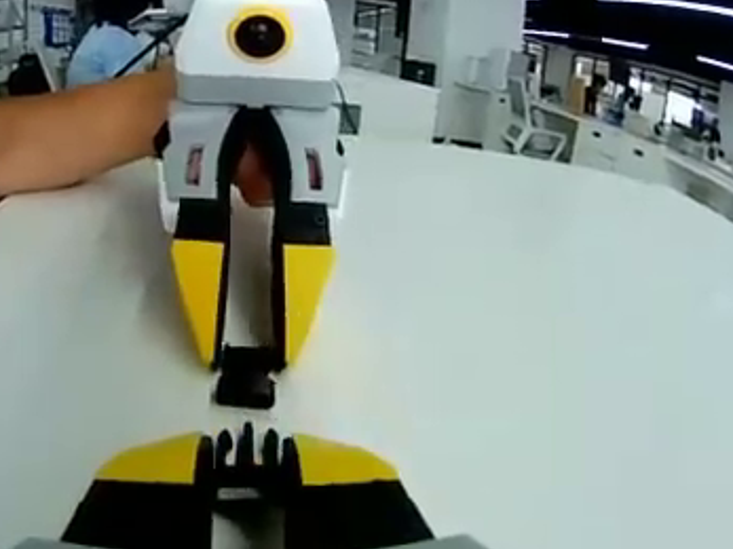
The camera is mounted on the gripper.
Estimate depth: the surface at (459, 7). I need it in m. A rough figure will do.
roughly 4.02 m
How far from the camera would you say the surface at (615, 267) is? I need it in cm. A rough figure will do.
roughly 33 cm
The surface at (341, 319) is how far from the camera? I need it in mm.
roughly 209 mm
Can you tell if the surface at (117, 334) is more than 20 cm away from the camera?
nope
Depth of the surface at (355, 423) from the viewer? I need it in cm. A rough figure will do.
roughly 15 cm
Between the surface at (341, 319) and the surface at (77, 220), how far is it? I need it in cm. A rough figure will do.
roughly 19 cm
